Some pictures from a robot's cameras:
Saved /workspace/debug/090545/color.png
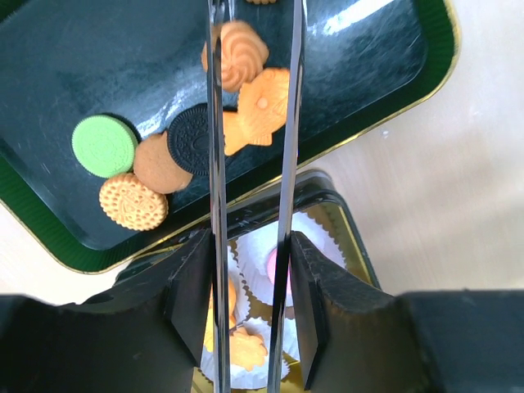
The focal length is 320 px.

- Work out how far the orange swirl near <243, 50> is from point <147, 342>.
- around 0.175 m
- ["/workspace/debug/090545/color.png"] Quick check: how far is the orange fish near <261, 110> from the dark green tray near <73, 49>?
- around 0.129 m
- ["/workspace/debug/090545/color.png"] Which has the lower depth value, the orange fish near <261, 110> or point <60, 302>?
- the orange fish near <261, 110>
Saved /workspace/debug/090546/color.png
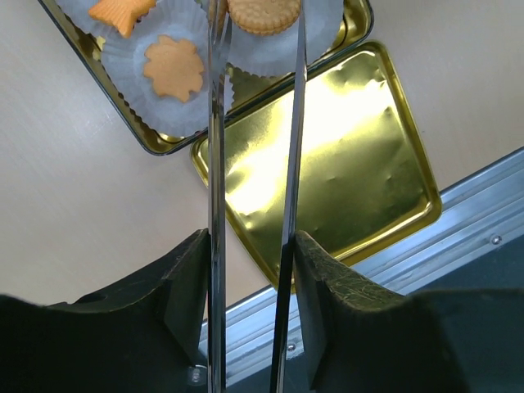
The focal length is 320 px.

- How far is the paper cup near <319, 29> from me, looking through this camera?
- around 0.229 m
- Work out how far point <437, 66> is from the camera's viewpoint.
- around 0.263 m
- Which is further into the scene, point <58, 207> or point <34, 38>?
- point <58, 207>
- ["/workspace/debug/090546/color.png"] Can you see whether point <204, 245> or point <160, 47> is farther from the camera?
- point <160, 47>
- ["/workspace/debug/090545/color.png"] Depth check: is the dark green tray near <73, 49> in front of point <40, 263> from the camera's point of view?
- yes
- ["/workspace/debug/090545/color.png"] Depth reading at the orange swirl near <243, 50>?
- around 0.191 m
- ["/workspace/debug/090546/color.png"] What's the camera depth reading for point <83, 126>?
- around 0.254 m
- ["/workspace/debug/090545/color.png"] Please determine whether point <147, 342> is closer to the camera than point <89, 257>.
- yes
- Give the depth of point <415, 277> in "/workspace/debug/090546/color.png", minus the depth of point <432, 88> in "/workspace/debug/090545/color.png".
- 0.143 m
